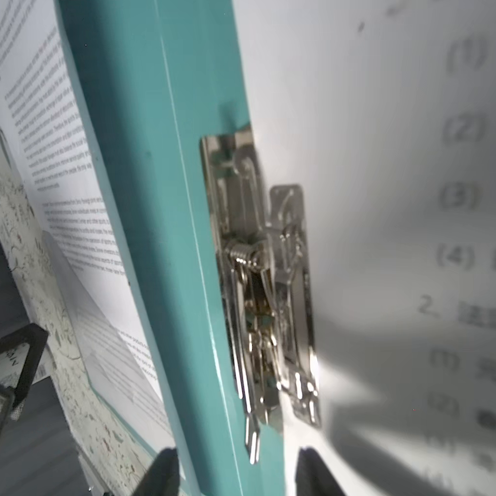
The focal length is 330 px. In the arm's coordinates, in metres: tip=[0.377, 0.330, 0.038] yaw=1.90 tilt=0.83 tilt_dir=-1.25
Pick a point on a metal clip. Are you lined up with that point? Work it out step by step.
Metal clip: pixel (260, 238)
Where the gripper would land if lowered straight down: (290, 417)
Gap right in the image ≈ -0.013 m
Gap up in the image ≈ 0.056 m
Image right, in the arm's axes = (cos(yaw), sin(yaw)) = (cos(1.90), sin(1.90)) = (-0.323, 0.946)
Image up, in the arm's axes = (-sin(yaw), cos(yaw)) = (-0.946, -0.323)
Move = gap right × image right + gap up × image up = -0.013 × (-0.323, 0.946) + 0.056 × (-0.946, -0.323) = (-0.049, -0.030) m
New position = tip + move = (0.377, 0.330) + (-0.049, -0.030) = (0.328, 0.300) m
Distance to move = √((-0.049)² + (-0.030)²) = 0.057 m
Lined up (within 0.02 m)? 0.057 ≥ 0.02, so no
